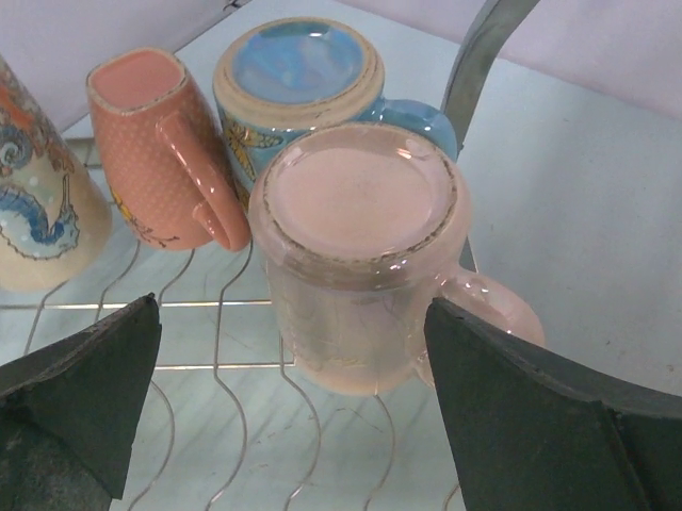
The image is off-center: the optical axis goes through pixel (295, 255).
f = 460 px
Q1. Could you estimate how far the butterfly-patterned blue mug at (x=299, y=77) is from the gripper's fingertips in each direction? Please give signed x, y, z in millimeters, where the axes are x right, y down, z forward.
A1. [3, -100, 65]

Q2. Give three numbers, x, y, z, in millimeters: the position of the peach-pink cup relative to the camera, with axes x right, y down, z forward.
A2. [-70, -51, 244]

